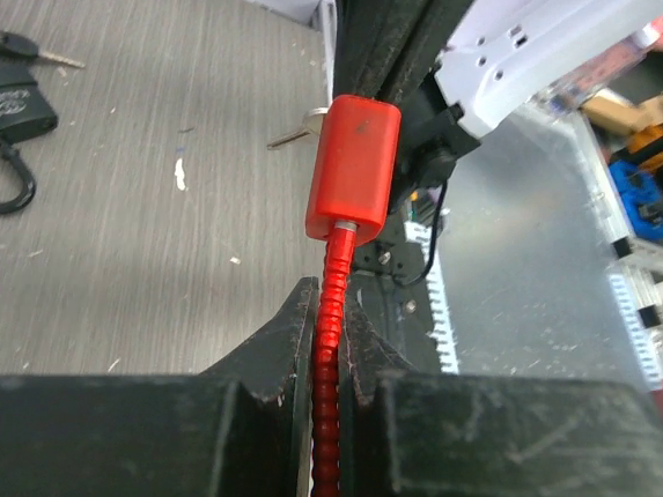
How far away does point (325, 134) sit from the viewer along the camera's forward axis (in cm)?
10.8

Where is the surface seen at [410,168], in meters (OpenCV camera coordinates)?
(0.070, -0.071, 0.404)

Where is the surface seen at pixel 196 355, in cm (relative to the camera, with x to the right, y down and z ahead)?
(-10.0, 7.9, 33.5)

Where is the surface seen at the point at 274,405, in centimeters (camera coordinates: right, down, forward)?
(-0.8, 2.1, 6.1)

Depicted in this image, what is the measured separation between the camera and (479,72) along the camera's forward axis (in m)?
0.352

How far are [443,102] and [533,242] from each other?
326 millimetres

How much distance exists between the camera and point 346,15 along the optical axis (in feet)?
0.415

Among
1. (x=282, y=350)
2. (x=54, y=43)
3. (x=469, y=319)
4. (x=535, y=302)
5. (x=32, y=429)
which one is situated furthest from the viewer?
(x=535, y=302)

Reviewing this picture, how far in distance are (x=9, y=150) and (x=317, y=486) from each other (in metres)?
0.343

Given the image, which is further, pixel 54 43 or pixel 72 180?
pixel 54 43

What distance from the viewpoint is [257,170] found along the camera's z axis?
1.446ft

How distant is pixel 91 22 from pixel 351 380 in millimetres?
476

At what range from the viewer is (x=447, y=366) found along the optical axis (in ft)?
1.463

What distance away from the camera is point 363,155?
0.107 metres

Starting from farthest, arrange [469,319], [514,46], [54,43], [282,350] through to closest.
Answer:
1. [469,319]
2. [54,43]
3. [514,46]
4. [282,350]

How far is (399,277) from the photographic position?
0.458 m

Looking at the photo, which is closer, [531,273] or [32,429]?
[32,429]

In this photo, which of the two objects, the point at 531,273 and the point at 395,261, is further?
the point at 531,273

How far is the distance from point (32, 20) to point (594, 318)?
716 mm

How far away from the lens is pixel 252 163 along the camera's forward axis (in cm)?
44.3

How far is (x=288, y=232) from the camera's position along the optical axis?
0.426 metres

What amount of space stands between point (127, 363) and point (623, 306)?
66.4 centimetres

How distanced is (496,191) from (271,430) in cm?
62.3
